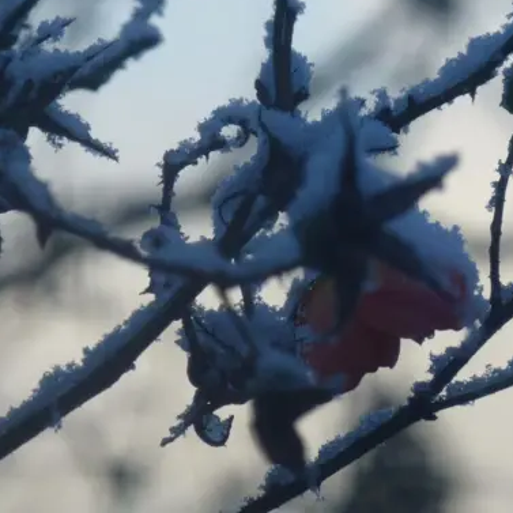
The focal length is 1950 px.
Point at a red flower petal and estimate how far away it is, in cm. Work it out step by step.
Pixel: (374, 323)
Opposite edges: (300, 350), (466, 290)
Apparent span = sqrt((466 - 300)^2 + (350 - 290)^2) = 177 px
Physical span ≈ 2.0 cm
Distance from the camera = focal length * physical span / apparent span = 1950 * 2.0 / 177 = 22.0 cm
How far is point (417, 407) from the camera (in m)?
0.237
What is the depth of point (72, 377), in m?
0.213
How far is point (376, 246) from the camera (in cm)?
18.4
